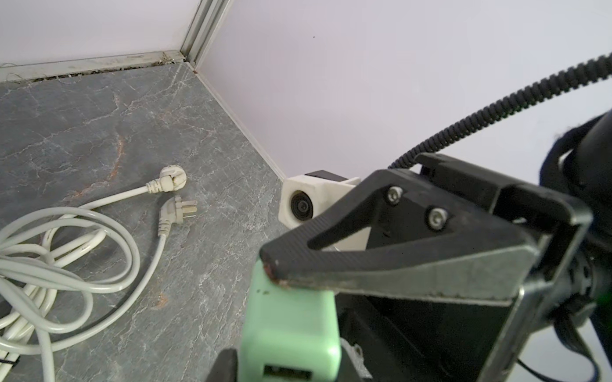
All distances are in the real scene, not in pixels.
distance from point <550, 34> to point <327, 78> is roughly 11.7 inches
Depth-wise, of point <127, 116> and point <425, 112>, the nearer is point <127, 116>.
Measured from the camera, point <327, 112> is 22.1 inches away.
